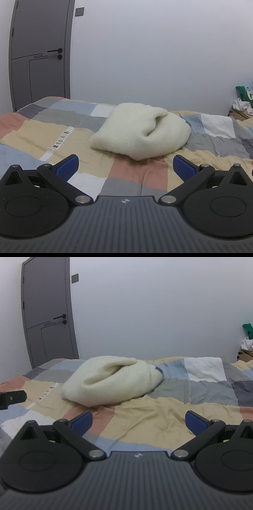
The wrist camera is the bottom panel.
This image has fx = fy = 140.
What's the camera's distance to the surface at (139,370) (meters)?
Close to 0.524 m.
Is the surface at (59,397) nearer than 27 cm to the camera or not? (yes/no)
No
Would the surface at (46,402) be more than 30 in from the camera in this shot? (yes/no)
No
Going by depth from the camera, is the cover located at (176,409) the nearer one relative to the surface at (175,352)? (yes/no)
Yes
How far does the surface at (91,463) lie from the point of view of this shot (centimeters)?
Close to 5.2 cm.
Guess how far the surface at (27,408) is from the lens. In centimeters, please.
I'd estimate 48.2 cm.
